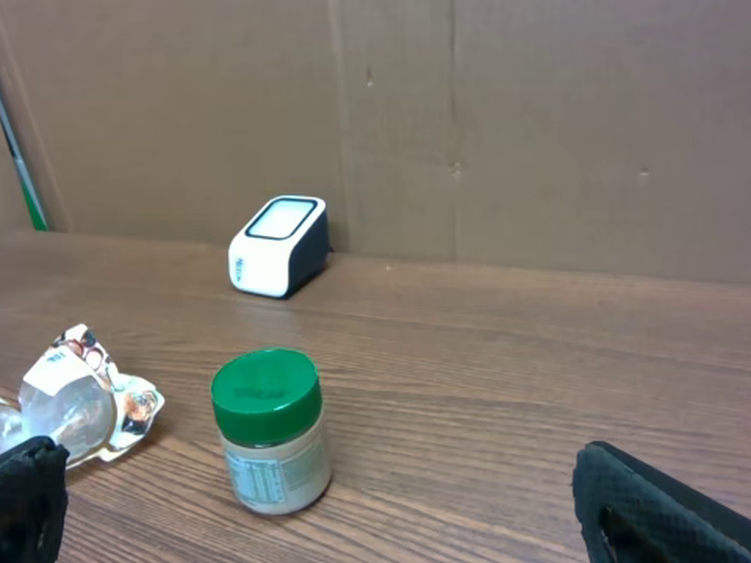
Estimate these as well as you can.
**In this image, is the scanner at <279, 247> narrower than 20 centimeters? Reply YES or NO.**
YES

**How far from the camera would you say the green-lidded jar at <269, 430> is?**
About 28.7 centimeters

